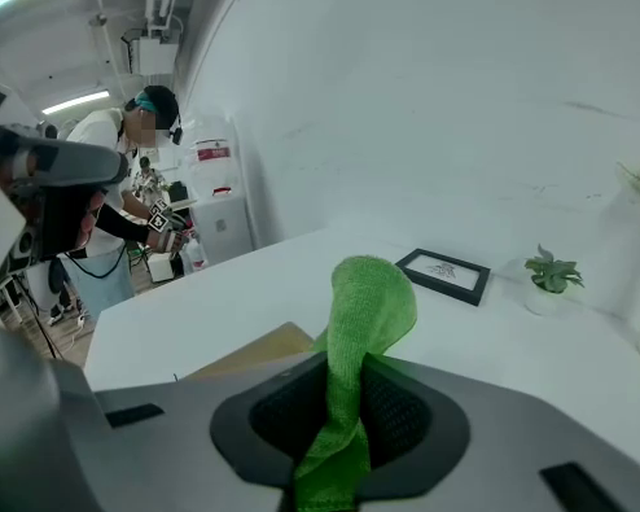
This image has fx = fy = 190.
**which one is more distant the cloth located at (368, 303) or the book located at (253, 353)**
book

**Point (508, 311) nearer to the lens than point (356, 192)? True or false?**
True

**Tell me how far into the scene point (235, 315) sits, measured from the camera. [mm] Just the number.**
272

**Distance of point (371, 348) from camera < 200 mm? True or false?**
True

**I'd like the distance from the camera to point (198, 143). [mm] Just the number.**
909

**From the camera's point of view, how much farther is point (303, 161) than point (368, 332) in mm? Just the number.**
512

